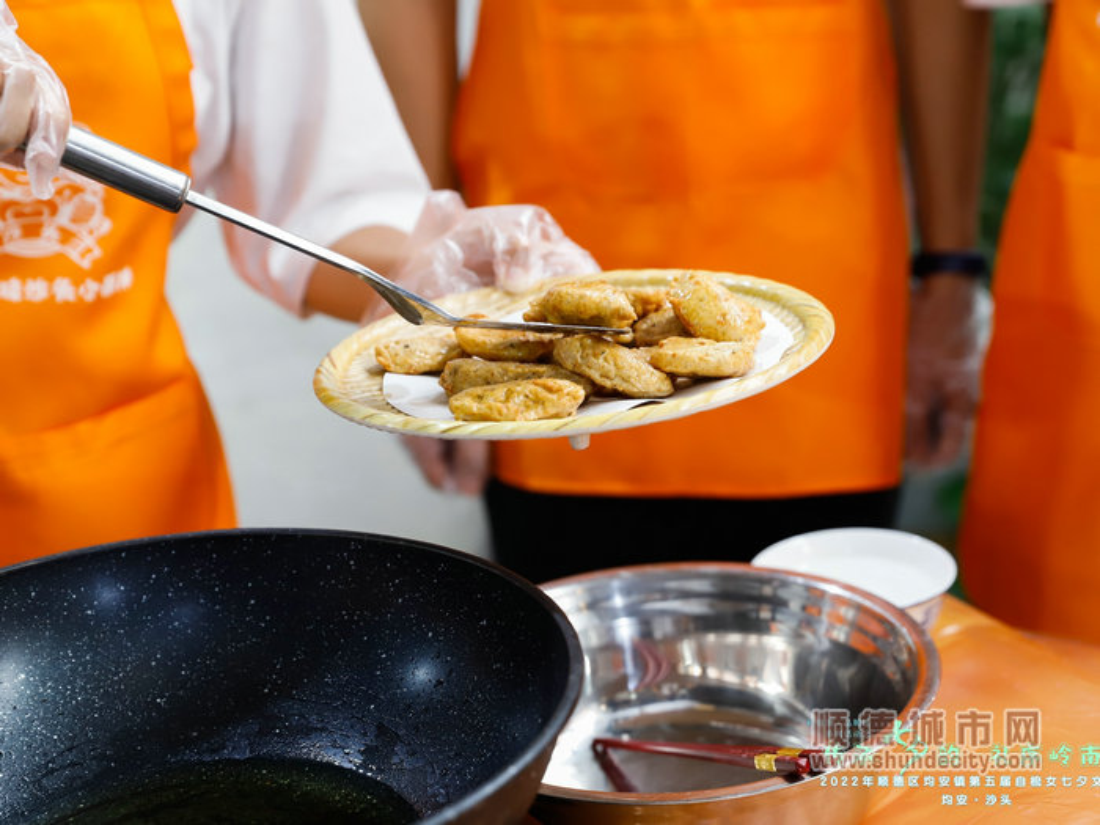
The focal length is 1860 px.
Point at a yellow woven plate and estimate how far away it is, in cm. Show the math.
Pixel: (374, 410)
Endpoints: (313, 387), (832, 335)
Size in pixels = √((832 − 313)² + (387 − 335)²) = 522 px
Physical size ≈ 26.6 cm
Depth = focal length × physical size / size in pixels = 1860 × 26.6 / 522 = 94.8 cm
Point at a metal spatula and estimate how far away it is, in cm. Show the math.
Pixel: (179, 194)
Endpoints: (66, 146), (623, 330)
Size in pixels = √((623 − 66)² + (330 − 146)²) = 587 px
Physical size ≈ 27.4 cm
Depth = focal length × physical size / size in pixels = 1860 × 27.4 / 587 = 86.8 cm
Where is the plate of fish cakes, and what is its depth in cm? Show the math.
Pixel: (577, 373)
Endpoints: (318, 392), (832, 326)
Size in pixels = √((832 − 318)² + (392 − 326)²) = 518 px
Physical size ≈ 26.6 cm
Depth = focal length × physical size / size in pixels = 1860 × 26.6 / 518 = 95.5 cm
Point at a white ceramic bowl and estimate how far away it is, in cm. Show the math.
Pixel: (872, 564)
Endpoints: (762, 550), (954, 580)
Size in pixels = √((954 − 762)² + (580 − 550)²) = 194 px
Physical size ≈ 11.6 cm
Depth = focal length × physical size / size in pixels = 1860 × 11.6 / 194 = 111.2 cm
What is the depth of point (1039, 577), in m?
1.417
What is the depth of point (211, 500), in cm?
121.2
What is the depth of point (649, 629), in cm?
102.3
